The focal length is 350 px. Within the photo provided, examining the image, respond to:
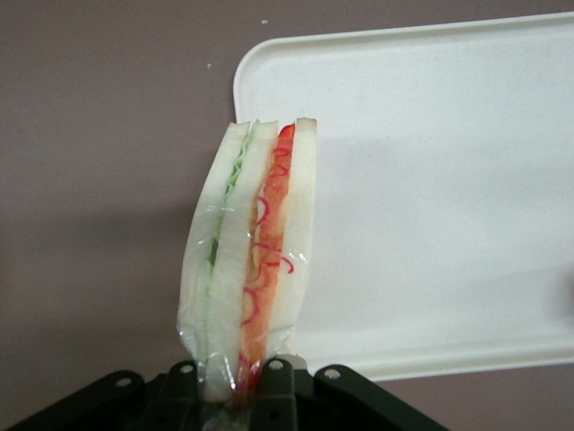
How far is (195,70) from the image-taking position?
0.261m

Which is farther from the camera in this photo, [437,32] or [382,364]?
[382,364]

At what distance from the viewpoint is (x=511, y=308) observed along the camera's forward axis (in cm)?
29.0

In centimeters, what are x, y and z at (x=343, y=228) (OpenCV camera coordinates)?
(4.3, 0.7, 27.8)

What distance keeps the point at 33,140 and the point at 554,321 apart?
0.447 metres

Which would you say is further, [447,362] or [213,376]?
[447,362]

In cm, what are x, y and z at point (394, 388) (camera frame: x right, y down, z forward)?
(9.1, 14.6, 30.0)

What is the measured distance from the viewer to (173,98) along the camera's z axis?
26.4 centimetres

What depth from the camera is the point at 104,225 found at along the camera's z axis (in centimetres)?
27.6

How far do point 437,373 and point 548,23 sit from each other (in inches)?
11.37

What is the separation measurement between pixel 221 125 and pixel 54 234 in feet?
0.525

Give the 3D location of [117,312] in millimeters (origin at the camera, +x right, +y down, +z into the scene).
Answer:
(-142, 77, 286)

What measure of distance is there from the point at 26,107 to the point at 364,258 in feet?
0.937

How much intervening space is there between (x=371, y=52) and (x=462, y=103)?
0.080m

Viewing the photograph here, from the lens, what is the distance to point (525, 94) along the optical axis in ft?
0.875

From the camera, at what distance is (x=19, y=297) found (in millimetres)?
283

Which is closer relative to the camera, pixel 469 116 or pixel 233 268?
pixel 233 268

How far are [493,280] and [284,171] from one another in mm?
224

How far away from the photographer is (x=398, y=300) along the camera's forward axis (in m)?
0.287

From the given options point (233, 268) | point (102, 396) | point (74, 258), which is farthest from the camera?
point (74, 258)

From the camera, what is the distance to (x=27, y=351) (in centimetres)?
28.9

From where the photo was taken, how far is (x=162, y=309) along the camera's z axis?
0.940 feet

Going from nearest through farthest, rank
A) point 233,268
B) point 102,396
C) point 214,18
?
point 102,396 < point 233,268 < point 214,18
